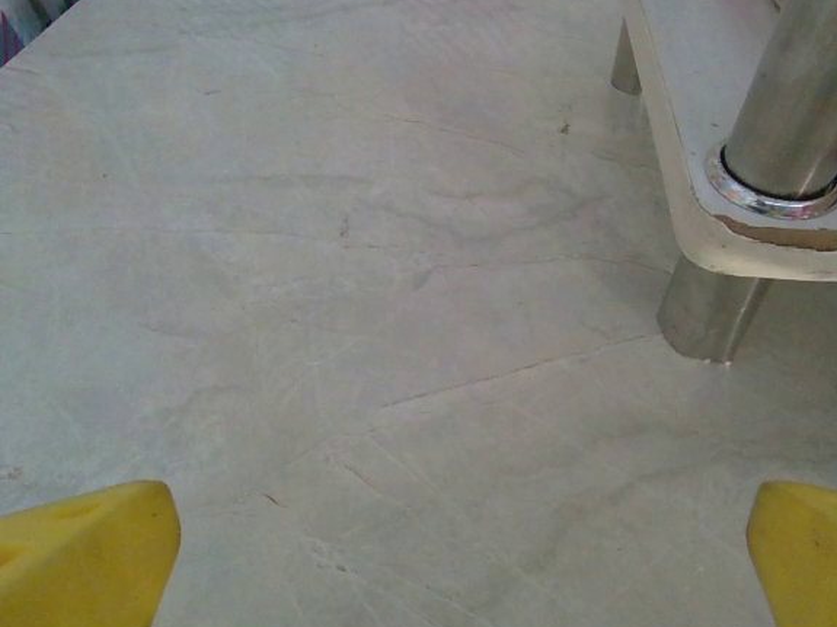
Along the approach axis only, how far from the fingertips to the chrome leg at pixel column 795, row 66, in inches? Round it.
2
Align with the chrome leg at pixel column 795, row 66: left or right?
right
